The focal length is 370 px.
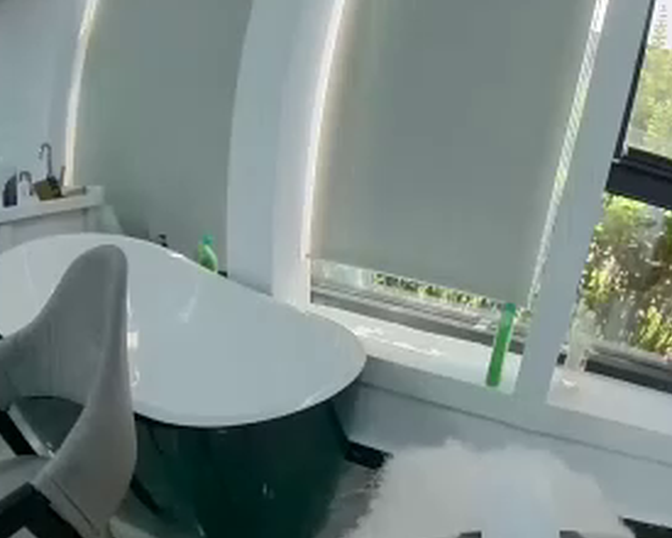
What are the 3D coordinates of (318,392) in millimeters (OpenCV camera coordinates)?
(-43, 236, 731)

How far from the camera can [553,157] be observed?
2.860ft

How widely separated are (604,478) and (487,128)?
105.4 centimetres

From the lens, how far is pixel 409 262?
45.19 inches

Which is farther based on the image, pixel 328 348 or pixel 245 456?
pixel 328 348

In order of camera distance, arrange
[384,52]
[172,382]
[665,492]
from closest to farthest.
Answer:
[665,492]
[384,52]
[172,382]

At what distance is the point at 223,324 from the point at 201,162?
67.2cm

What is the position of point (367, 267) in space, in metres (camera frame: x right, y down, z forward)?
(0.099, -0.005, 1.231)

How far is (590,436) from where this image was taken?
0.723 meters

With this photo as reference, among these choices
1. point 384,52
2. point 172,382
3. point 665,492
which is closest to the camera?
point 665,492

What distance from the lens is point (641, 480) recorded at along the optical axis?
645mm

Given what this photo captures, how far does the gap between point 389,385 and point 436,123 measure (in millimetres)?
763

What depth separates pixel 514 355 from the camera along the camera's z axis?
1.046m

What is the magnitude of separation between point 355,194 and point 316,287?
0.453 meters

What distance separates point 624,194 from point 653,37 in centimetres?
63.1

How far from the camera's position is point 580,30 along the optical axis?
790mm

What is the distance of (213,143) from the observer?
1503 mm

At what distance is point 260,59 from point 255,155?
28.3cm

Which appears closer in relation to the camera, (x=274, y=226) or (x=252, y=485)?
(x=252, y=485)

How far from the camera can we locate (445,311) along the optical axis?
1306 mm

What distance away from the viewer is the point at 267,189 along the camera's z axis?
3.938ft

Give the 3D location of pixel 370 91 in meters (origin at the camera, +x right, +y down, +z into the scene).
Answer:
(0.072, -0.536, 1.147)

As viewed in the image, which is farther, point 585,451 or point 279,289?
point 279,289
